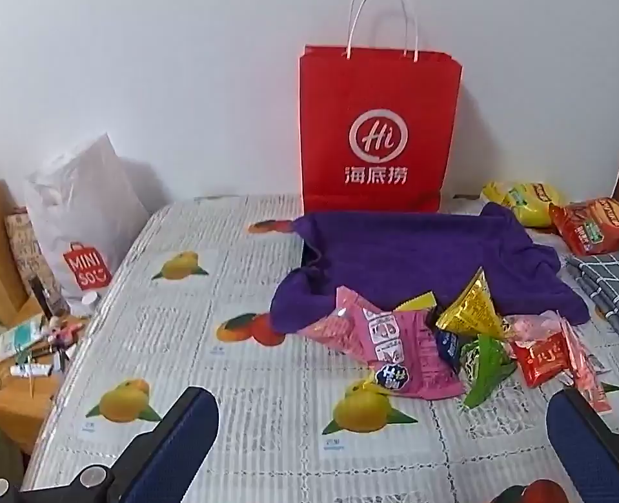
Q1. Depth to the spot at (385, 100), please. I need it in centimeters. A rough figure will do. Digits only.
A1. 52

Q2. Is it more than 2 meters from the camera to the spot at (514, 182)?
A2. nope

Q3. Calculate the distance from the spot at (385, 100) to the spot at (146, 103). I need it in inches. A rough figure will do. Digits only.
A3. 17

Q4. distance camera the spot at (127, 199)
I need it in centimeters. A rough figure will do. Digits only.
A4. 67

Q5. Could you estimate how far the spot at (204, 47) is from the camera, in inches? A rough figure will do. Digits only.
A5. 24

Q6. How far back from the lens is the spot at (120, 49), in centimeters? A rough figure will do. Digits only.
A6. 59

